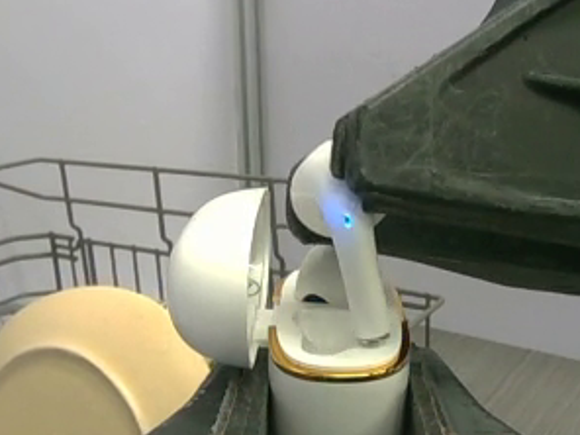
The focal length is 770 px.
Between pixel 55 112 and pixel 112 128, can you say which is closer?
pixel 55 112

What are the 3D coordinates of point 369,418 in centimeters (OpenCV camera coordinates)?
(1.2, 3.1, 11.5)

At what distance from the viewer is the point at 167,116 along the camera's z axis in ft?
3.12

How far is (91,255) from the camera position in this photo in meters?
0.77

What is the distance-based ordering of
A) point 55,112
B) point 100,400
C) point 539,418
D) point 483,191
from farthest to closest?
point 55,112, point 539,418, point 100,400, point 483,191

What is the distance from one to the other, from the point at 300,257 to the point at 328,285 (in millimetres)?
937

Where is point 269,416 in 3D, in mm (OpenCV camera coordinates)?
(-3, 32, 121)

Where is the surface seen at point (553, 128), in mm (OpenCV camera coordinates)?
(42, -14, 120)

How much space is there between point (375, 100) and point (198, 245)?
3.5cm

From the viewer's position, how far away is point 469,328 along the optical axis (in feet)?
3.01

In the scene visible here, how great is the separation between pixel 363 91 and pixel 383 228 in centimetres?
85.9

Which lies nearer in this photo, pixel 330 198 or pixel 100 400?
pixel 330 198

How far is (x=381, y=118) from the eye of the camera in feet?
0.36

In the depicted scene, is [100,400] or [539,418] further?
[539,418]

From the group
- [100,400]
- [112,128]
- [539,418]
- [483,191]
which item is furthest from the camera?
[112,128]

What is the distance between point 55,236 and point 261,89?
387mm

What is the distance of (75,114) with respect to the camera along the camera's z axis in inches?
33.17

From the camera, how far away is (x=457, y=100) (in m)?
0.12

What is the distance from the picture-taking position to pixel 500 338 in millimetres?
901

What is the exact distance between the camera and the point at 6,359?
0.43 m

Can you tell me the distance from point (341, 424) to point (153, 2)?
2.827 feet

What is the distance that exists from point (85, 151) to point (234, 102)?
0.827 ft

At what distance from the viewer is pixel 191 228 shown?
124mm
